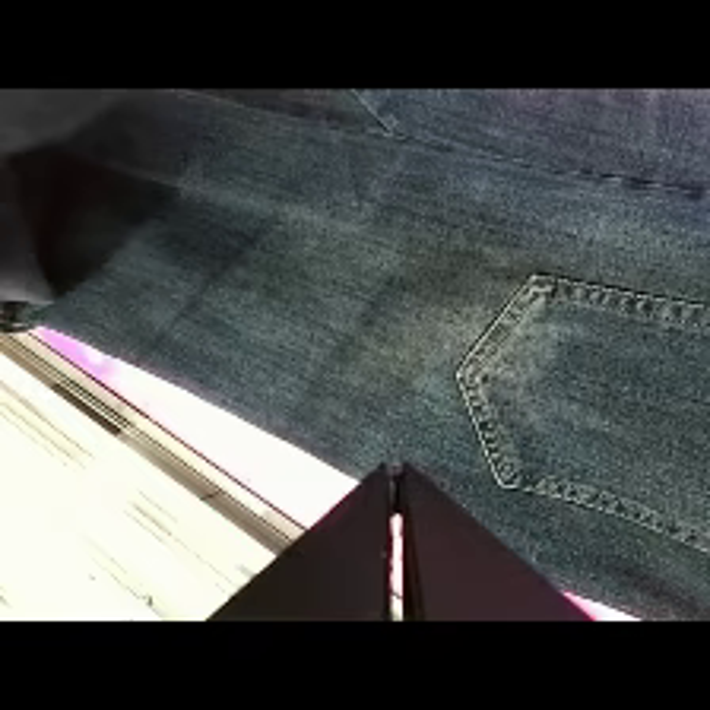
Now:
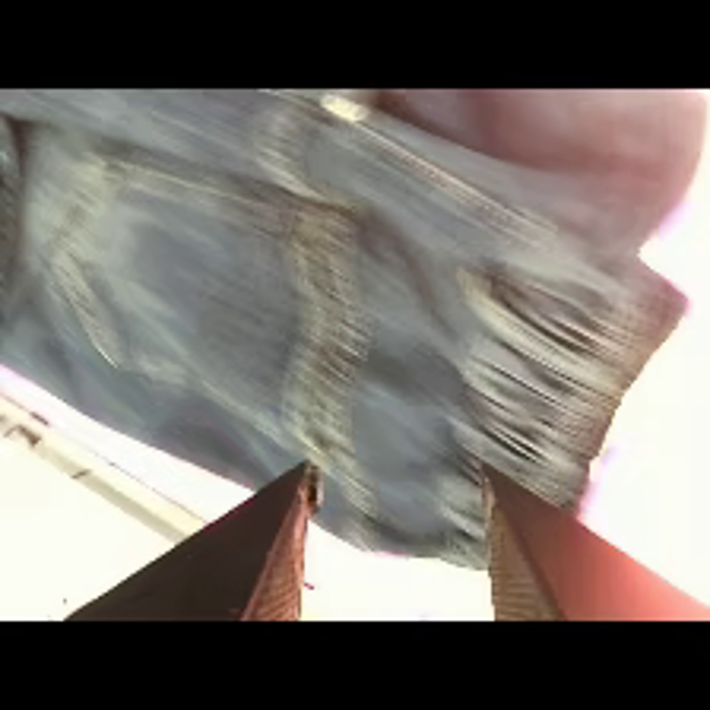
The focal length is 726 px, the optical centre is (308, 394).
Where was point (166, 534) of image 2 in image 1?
[263, 538]
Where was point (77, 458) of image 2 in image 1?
[191, 463]
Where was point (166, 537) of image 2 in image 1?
[262, 541]
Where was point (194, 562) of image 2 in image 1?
on the gripper
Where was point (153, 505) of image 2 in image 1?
[255, 510]
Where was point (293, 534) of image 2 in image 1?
on the gripper
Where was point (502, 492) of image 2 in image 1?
on the gripper
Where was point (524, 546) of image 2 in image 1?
on the gripper
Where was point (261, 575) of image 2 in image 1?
on the gripper
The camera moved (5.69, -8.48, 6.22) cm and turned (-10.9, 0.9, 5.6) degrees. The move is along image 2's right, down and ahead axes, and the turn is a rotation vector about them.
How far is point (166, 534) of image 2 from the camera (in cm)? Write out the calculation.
Same point in image 1: (263, 538)
Lens distortion: small
With the camera's turn undone = (263, 538) rotated by (10.9, -0.9, -5.6) degrees = (260, 402)
Shift in y = 402 - 534 = -132 px
Pixels from centre = 402 - 394 = 8 px
Depth = (focal length · move down - pixels from centre · move ahead) / shift = (726 · (-8.48) - 8 · 6.22) / (-132) = (-6156.48 - 49.76) / (-132) = -6206.24 / (-132) = 47.0 cm
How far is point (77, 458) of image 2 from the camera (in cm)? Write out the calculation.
Same point in image 1: (191, 463)
Lens distortion: small
With the camera's turn undone = (191, 463) rotated by (10.9, -0.9, -5.6) degrees = (180, 336)
Shift in y = 336 - 458 = -122 px
Pixels from centre = 336 - 394 = -58 px
Depth = (focal length · move down - pixels from centre · move ahead) / shift = (726 · (-8.48) - (-58) · 6.22) / (-122) = (-6156.48 - (-360.76)) / (-122) = -5795.72 / (-122) = 47.5 cm
